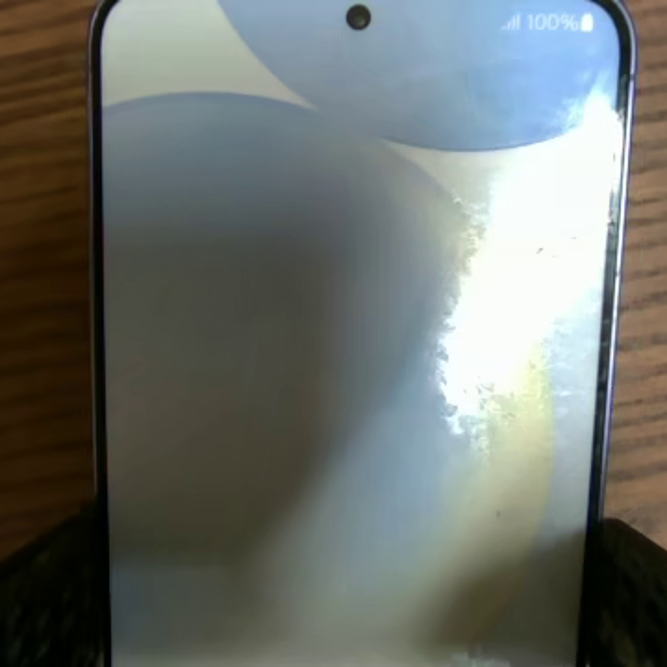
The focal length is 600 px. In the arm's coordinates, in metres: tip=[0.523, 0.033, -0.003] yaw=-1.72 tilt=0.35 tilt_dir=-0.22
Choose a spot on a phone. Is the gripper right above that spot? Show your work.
Phone: pixel (360, 151)
Going straight down, the gripper lands at: (341, 548)
Error right in the image ≈ 0.002 m
Error up in the image ≈ 0.060 m
Image right, in the arm's axes = (cos(yaw), sin(yaw)) = (cos(-1.72), sin(-1.72)) = (-0.149, -0.989)
Image up, in the arm's axes = (-sin(yaw), cos(yaw)) = (0.989, -0.149)
Move = error right × image right + error up × image up = 0.002 × (-0.149, -0.989) + 0.060 × (0.989, -0.149) = (0.059, -0.011) m
Goal = tip + move = (0.523, 0.033) + (0.059, -0.011) = (0.582, 0.022) m
Distance to move = √(0.059² + (-0.011)²) = 0.060 m
Lined up (within 0.02 m)? 0.060 ≥ 0.02, so no
